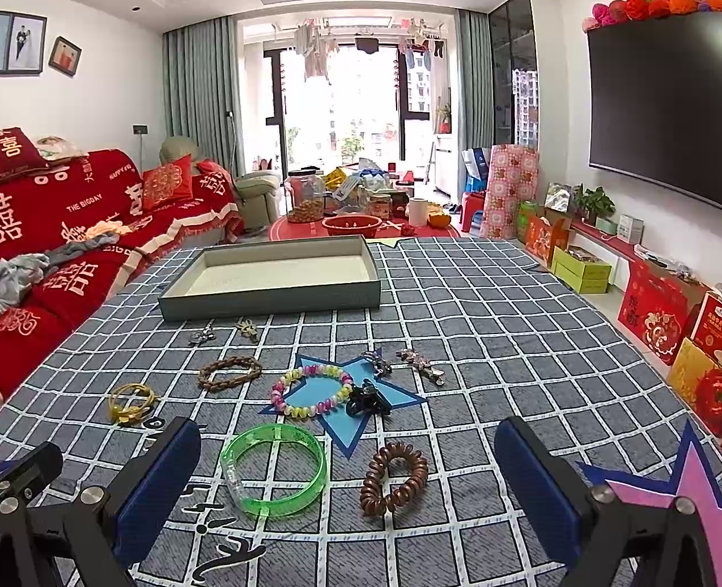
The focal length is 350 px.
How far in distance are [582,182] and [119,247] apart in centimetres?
304.6

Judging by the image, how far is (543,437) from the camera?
23.4cm

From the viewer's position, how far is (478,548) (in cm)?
15.6

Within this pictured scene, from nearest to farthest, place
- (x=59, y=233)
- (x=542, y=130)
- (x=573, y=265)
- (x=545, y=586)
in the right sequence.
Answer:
(x=545, y=586), (x=59, y=233), (x=573, y=265), (x=542, y=130)

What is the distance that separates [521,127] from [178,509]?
3.343 meters

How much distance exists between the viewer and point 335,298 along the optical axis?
42.8cm

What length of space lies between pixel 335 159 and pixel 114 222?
372.9cm

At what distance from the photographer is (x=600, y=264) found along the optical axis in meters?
1.704

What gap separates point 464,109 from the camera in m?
3.180

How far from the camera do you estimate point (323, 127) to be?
4474 mm

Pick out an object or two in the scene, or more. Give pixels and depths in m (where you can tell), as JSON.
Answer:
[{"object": "green bangle", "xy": [274, 470]}, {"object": "brown coil", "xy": [394, 477], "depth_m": 0.213}, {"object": "grey checked cloth", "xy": [469, 303], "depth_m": 0.447}, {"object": "tray", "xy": [274, 283]}]

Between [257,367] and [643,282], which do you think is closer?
[257,367]

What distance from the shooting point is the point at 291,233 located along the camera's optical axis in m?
1.250

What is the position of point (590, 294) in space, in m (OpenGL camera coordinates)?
(1.378, 0.024, -1.766)

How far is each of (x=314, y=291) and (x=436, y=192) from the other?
4700mm

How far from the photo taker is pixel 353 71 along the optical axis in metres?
4.108

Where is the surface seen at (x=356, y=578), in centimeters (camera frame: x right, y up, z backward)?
(0.0, -15.5, -14.4)

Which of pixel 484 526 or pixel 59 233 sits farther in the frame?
pixel 59 233
